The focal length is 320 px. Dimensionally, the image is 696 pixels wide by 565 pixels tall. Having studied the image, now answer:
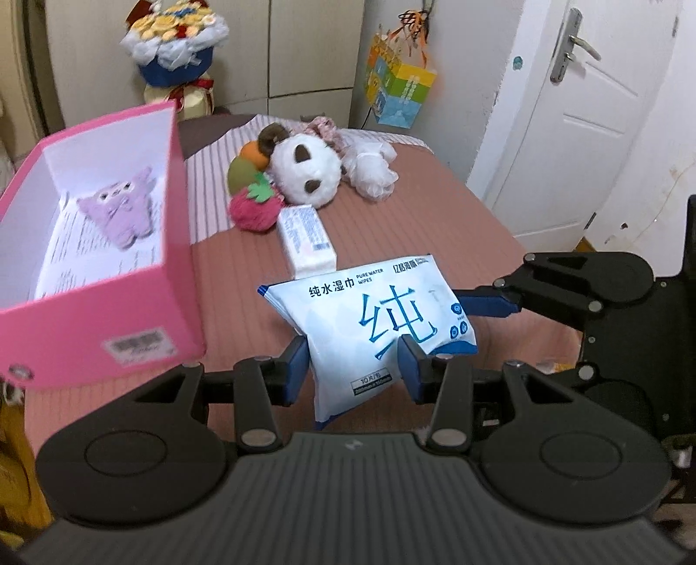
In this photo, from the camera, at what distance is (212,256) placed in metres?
0.304

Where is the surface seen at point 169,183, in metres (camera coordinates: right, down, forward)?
(-0.140, -0.065, 0.216)

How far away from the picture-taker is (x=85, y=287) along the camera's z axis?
132mm

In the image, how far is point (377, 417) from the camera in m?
0.224

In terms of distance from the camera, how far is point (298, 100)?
41.85 inches

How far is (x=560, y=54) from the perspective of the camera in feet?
1.758

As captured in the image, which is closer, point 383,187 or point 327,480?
point 327,480

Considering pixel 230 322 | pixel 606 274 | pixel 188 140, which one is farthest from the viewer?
pixel 188 140

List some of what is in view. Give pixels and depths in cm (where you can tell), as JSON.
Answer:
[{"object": "purple plush toy", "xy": [119, 206], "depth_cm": 28.5}, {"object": "smaller white tissue packet", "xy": [306, 237], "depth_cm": 30.7}, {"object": "white panda plush", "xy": [306, 173], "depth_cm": 32.4}, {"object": "white mesh bath puff", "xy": [372, 172]}, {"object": "flower bouquet", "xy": [173, 39], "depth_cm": 50.1}, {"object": "brown bedspread", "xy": [457, 208], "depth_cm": 41.8}]

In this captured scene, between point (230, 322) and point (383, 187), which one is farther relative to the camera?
point (383, 187)

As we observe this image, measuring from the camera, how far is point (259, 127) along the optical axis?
0.521 meters

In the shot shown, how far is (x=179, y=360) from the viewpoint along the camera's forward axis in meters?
0.219

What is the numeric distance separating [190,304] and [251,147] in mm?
221

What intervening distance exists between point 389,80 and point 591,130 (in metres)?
0.697

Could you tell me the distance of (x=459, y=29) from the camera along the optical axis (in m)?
0.619

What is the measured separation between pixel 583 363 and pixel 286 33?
113.4 centimetres

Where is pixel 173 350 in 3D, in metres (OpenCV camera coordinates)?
(-0.130, 0.060, 0.206)

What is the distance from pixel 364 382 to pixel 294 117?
3.834ft
